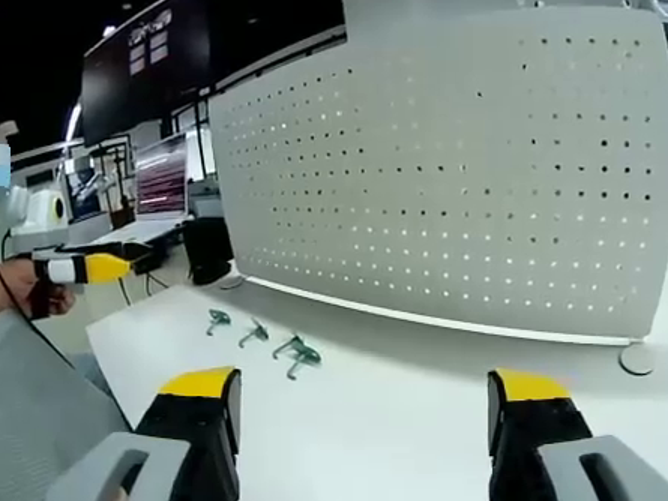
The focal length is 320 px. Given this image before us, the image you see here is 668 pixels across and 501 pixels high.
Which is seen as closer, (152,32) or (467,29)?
(467,29)

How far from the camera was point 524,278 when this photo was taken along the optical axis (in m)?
0.307

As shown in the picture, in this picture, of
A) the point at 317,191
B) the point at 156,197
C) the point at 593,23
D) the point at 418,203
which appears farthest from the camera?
the point at 156,197

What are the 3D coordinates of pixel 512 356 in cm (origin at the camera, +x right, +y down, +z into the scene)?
(19.8, 12.4, 30.5)

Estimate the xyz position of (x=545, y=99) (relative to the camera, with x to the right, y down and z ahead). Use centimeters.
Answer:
(20.2, -14.3, 23.0)

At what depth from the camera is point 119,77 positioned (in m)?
0.686

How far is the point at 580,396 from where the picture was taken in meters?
0.215

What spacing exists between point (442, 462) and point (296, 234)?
0.388 m

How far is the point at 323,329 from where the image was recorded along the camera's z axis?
0.437m

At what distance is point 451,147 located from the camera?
31.0 cm

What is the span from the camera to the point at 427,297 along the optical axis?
396 mm

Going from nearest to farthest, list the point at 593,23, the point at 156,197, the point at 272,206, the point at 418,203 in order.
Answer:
the point at 593,23, the point at 418,203, the point at 272,206, the point at 156,197

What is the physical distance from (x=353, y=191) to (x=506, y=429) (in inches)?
14.37

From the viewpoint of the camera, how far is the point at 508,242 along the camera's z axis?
0.308 meters

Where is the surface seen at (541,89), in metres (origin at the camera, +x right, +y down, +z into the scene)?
(0.198, -0.153, 0.229)

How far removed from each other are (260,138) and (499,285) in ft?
1.348

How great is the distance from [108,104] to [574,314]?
1194 millimetres

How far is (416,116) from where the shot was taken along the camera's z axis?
0.320 metres

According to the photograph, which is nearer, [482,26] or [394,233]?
[482,26]

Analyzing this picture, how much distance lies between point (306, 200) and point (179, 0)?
2.287 ft

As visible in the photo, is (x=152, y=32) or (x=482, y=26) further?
(x=152, y=32)

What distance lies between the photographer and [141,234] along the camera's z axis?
0.748 metres

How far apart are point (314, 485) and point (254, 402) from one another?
0.418 ft
